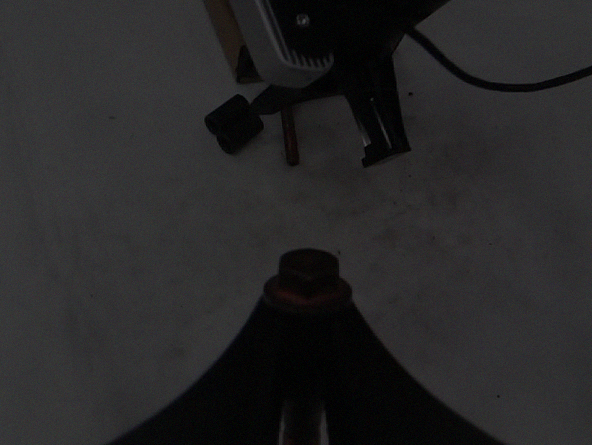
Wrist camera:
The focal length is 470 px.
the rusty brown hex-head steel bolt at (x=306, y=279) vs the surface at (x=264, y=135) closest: The rusty brown hex-head steel bolt at (x=306, y=279).
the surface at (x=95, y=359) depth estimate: 27.7 centimeters.
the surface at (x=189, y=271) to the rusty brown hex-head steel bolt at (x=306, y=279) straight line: 22.5 centimeters.
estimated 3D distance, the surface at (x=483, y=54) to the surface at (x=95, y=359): 43.8 centimeters.
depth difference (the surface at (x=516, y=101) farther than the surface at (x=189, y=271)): 13.9 centimeters.
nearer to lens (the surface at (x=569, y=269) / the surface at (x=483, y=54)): The surface at (x=569, y=269).
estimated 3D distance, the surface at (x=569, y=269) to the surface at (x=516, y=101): 17.2 centimeters.
